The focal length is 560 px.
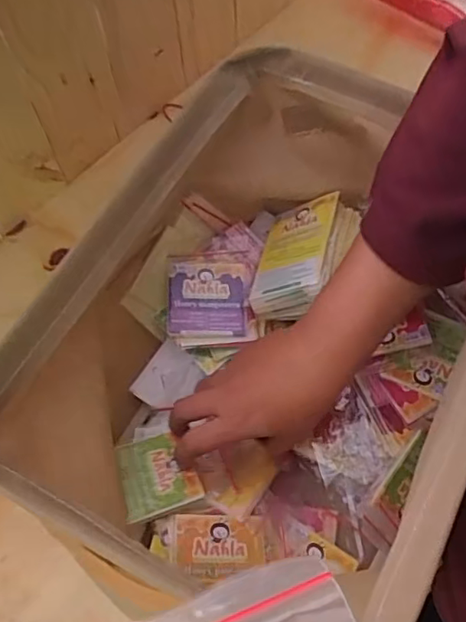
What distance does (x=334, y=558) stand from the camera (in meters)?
0.39

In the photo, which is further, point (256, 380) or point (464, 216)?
point (256, 380)

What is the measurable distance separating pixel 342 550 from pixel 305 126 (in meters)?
0.33

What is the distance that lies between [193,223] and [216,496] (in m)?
0.23

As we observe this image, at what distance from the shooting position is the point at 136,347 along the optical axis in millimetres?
476

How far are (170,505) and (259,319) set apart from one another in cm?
16.5

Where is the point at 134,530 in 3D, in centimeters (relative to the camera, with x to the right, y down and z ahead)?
(-7.0, 15.5, 38.9)

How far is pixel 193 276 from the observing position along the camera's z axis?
47.3 cm

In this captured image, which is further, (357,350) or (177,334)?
(177,334)

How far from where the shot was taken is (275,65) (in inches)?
16.76

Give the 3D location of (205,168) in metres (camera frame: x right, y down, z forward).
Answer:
(-0.021, -0.113, 0.469)

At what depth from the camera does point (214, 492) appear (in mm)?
397

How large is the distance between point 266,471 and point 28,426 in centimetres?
17.6

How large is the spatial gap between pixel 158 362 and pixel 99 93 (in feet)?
0.87

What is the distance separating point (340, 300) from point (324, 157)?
0.18 m

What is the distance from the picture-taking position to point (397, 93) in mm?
401

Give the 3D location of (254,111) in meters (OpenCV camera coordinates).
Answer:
(0.017, -0.153, 0.453)

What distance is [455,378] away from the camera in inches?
13.19

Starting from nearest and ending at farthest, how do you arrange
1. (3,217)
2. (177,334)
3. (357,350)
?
1. (357,350)
2. (177,334)
3. (3,217)

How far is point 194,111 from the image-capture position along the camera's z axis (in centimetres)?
41.1

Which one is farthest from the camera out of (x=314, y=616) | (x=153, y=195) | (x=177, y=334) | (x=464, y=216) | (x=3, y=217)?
(x=3, y=217)

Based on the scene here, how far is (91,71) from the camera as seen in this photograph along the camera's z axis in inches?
21.08

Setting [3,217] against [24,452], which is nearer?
[24,452]
